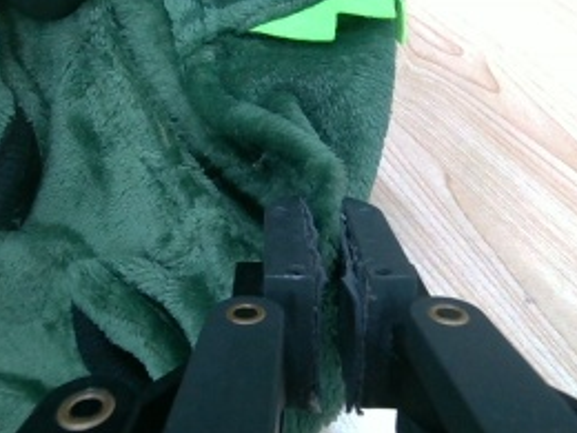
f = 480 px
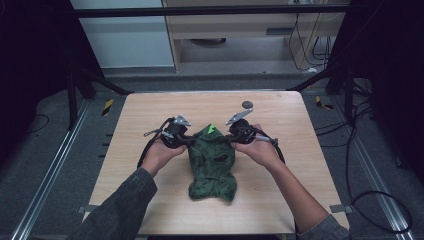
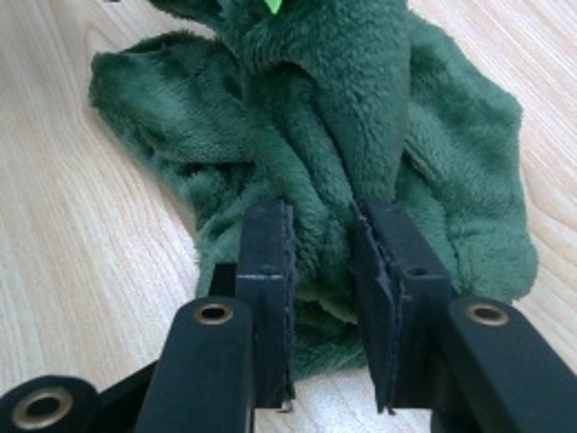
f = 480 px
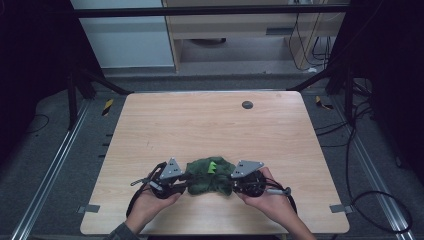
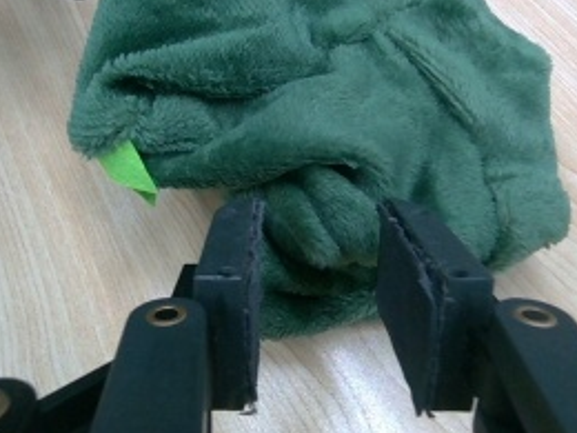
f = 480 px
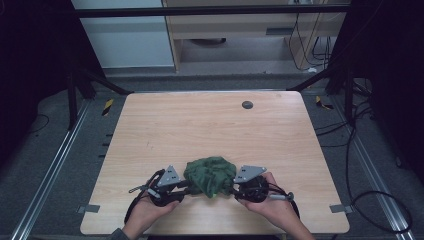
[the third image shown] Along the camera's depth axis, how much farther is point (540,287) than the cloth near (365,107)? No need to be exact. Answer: around 8 centimeters
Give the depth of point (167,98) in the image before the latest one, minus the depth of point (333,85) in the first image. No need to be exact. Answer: 2 centimeters
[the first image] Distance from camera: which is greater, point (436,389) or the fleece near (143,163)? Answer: the fleece near (143,163)
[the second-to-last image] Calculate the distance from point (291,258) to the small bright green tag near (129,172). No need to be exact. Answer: around 5 centimeters
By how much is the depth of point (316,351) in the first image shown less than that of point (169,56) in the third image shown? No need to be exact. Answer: 10 centimeters
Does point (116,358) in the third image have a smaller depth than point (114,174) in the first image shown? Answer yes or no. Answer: no
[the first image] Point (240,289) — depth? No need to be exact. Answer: around 8 centimeters
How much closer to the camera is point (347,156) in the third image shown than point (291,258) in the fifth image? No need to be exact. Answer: 3 centimeters
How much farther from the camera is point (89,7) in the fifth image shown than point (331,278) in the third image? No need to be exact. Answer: 12 centimeters
